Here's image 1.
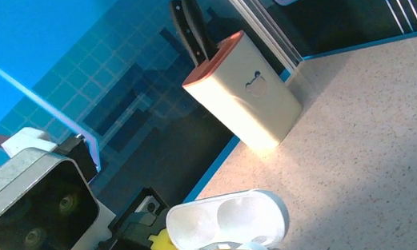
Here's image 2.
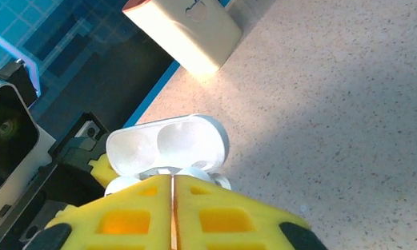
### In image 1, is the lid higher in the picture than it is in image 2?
No

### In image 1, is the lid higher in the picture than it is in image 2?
No

